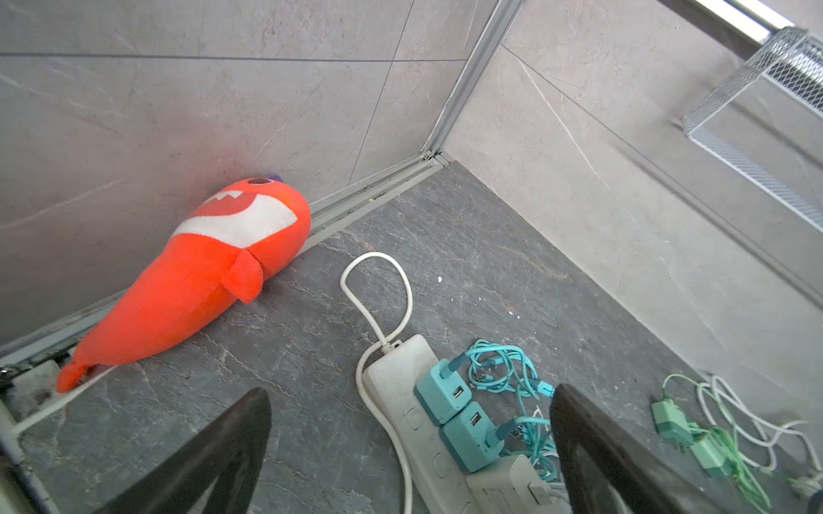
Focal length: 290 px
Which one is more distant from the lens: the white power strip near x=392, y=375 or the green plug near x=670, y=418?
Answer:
The green plug
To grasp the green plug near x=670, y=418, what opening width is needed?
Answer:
Roughly 2.0 inches
